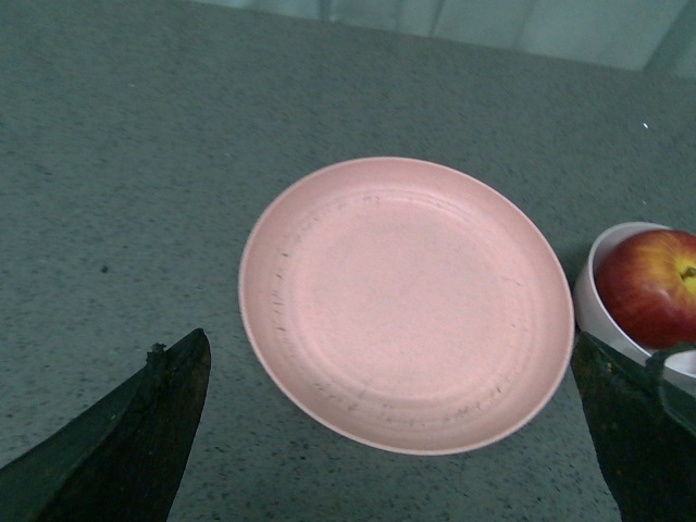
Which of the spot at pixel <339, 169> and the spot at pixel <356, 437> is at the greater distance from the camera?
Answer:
spot at pixel <339, 169>
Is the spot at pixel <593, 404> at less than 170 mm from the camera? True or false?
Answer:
True
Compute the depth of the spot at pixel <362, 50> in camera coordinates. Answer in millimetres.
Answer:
491
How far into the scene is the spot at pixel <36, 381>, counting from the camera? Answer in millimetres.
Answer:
260
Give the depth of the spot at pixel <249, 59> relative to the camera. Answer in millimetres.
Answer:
462
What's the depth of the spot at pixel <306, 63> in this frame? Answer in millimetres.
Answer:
466
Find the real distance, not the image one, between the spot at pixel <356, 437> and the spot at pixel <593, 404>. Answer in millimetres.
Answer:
161
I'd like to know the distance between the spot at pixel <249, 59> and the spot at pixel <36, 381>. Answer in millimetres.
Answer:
365
